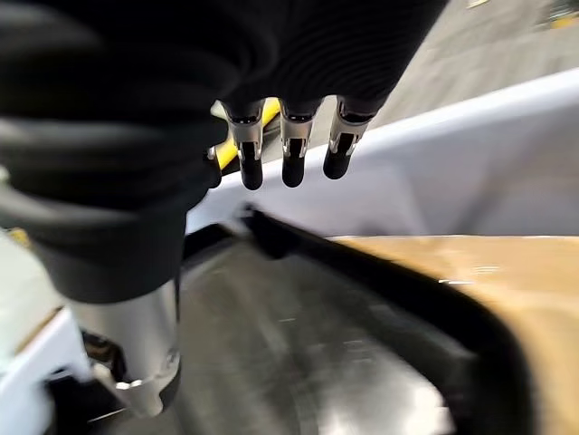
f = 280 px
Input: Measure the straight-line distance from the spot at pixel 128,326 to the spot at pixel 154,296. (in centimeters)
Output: About 0.9 centimeters.
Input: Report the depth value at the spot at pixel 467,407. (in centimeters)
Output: Approximately 12.1 centimeters.
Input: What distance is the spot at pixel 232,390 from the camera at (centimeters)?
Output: It's 17.6 centimeters away.
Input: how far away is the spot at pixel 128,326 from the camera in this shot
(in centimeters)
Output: The spot at pixel 128,326 sits about 6.3 centimeters away.
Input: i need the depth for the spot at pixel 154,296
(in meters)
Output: About 0.063 meters.
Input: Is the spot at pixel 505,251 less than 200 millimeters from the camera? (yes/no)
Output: Yes.
